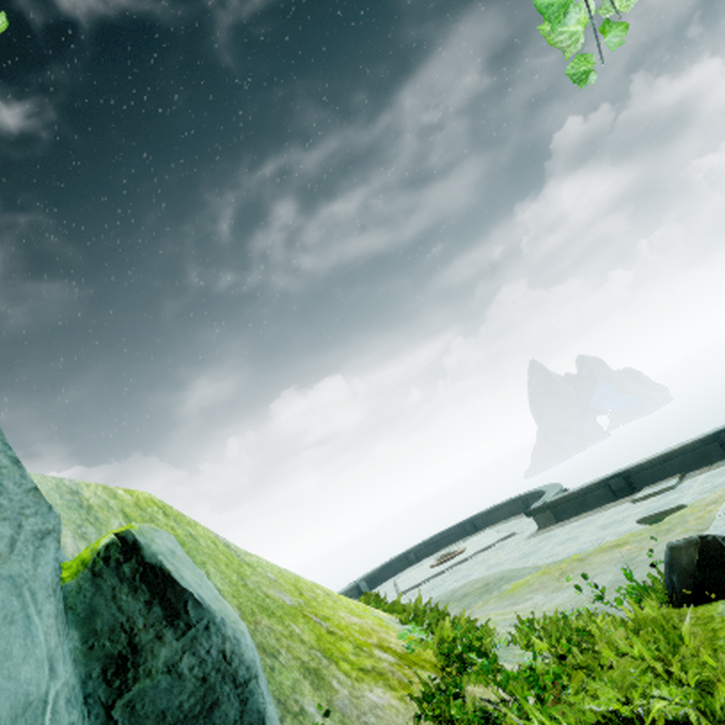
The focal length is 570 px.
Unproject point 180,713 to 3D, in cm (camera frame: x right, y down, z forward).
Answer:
(-110, 213, 317)

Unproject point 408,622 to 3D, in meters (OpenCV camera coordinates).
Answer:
(0.57, 3.42, 7.29)

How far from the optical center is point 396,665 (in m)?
5.92

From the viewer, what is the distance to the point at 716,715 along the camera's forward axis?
119 inches

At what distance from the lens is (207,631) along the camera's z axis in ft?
11.6

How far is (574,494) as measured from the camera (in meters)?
21.7

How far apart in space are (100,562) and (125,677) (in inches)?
30.0

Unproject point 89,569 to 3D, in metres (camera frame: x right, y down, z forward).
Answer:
(-1.82, 1.38, 3.50)

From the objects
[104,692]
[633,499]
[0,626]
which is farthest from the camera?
[633,499]

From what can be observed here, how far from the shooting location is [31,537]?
322 centimetres

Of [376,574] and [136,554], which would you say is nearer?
[136,554]

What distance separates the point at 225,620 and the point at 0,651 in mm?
1417

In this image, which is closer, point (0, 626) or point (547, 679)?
point (0, 626)

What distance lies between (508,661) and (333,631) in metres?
2.36

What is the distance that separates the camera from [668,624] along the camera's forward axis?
3.62 metres

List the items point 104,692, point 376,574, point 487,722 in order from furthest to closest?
point 376,574 → point 487,722 → point 104,692

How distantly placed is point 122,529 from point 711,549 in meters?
4.62

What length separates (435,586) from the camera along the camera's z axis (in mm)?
22116

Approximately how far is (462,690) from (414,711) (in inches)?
25.6

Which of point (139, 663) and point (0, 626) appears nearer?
point (0, 626)

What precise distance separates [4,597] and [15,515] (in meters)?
0.54

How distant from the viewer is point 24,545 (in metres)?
3.13

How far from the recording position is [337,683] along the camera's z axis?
17.1 ft
